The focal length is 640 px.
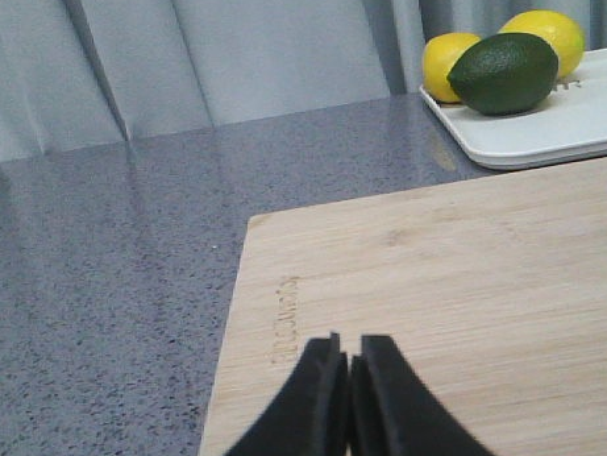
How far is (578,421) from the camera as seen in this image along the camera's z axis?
184 mm

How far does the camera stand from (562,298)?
0.798 feet

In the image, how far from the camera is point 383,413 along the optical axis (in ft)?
0.292

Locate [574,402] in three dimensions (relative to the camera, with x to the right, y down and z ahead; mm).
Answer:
(82, 53, 191)

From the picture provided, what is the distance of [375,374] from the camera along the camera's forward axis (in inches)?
3.99

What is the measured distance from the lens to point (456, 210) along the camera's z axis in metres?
0.337

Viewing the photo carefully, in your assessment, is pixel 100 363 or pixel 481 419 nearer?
pixel 481 419

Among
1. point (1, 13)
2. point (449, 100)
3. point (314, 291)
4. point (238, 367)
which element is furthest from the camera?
point (1, 13)

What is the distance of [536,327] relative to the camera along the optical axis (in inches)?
9.03

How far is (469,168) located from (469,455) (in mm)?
380

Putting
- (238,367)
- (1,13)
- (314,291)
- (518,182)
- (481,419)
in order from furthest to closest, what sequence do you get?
(1,13) → (518,182) → (314,291) → (238,367) → (481,419)

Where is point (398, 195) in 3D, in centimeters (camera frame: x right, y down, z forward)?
(5.5, -1.9, 37.1)

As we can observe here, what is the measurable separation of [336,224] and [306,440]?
0.880ft

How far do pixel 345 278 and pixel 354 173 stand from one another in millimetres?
193

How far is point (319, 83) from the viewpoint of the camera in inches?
26.45

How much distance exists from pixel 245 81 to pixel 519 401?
533 millimetres

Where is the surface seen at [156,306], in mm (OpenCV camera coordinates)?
(-75, 40, 336)

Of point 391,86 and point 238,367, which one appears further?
point 391,86

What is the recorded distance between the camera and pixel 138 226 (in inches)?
17.78

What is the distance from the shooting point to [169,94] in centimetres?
66.7

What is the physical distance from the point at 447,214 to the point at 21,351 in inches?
8.68

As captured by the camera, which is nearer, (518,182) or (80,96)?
(518,182)

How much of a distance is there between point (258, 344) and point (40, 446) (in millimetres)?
88
